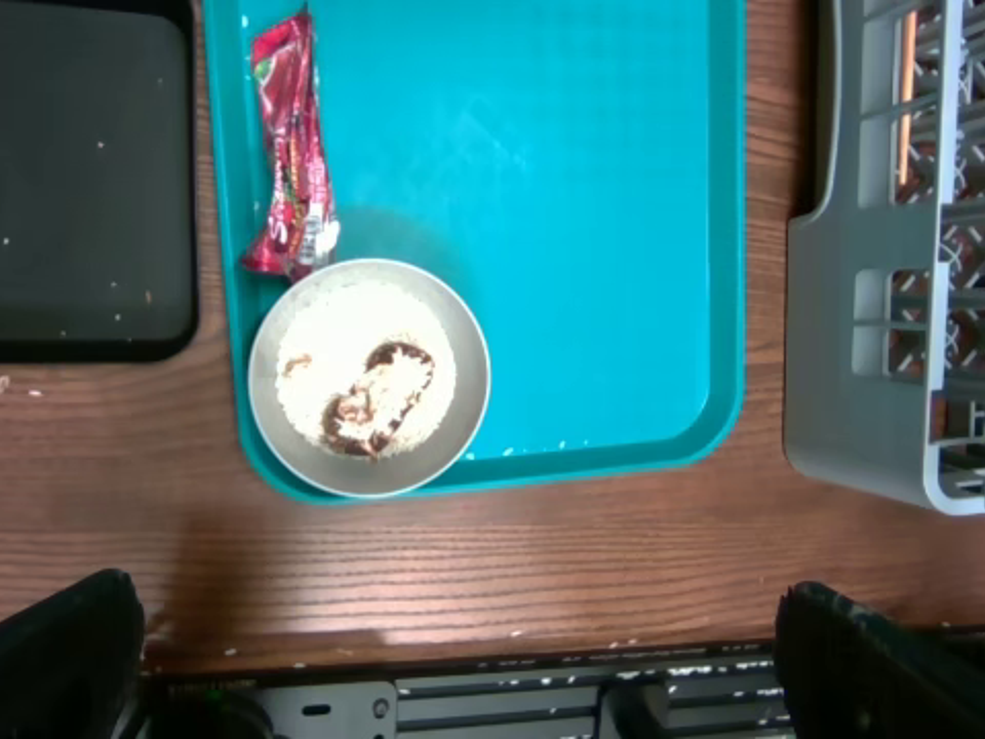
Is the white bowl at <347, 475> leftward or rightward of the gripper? Left.
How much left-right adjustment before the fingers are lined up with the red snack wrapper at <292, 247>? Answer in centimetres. 8 cm to the left.
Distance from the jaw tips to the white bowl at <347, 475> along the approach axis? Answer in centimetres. 22 cm.
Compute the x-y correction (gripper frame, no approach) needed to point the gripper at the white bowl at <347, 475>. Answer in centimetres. 6 cm to the left, 13 cm down.
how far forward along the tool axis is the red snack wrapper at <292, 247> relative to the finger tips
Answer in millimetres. 251 mm.
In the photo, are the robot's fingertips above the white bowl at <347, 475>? No.
